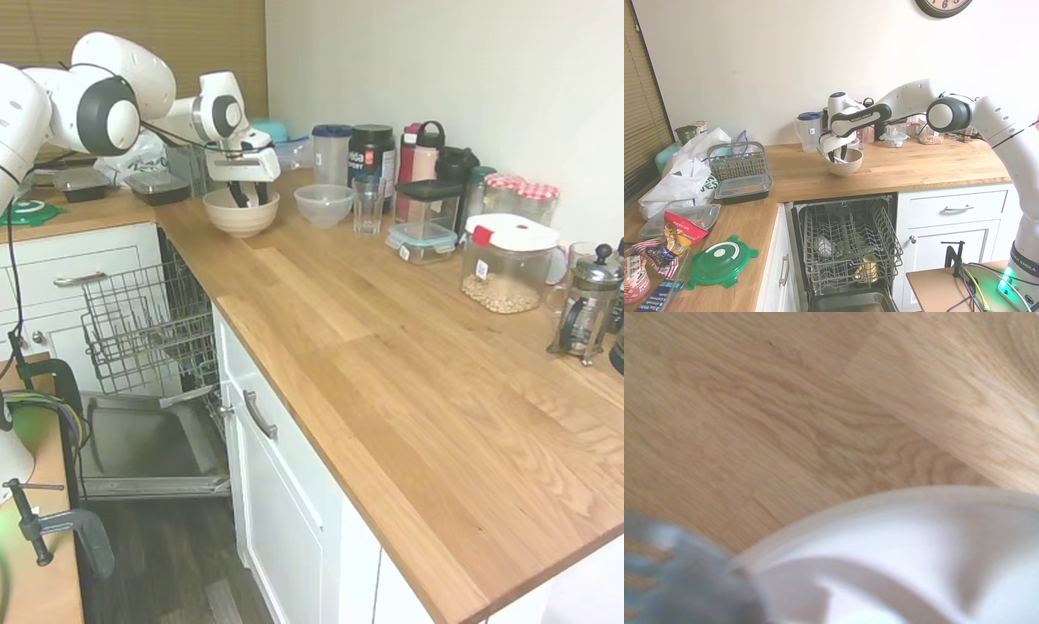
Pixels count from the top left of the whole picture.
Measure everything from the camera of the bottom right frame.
- depth from camera for the spot at (765, 487)
A rough figure will do.
- About 20 cm
- In three-dimensional space, how far apart are the spot at (862, 472) and the spot at (681, 392)? A rough figure will do.
- About 11 cm
- Tell me the distance from the camera to the spot at (862, 472). A rough figure will do.
- About 20 cm
- Please compute the straight-line distance between the spot at (645, 464) and the spot at (972, 470). A rough figure will do.
- About 17 cm
- So how far away from us is the spot at (718, 475) in this picture? A rough figure will do.
- About 21 cm
- Tell me how far it is between the spot at (765, 487) and the spot at (656, 372). A rough figure will do.
- About 9 cm
- The spot at (656, 372): less than 10 cm from camera?
- No
- Depth of the spot at (681, 392) from the viewer? A rough figure will do.
- About 21 cm
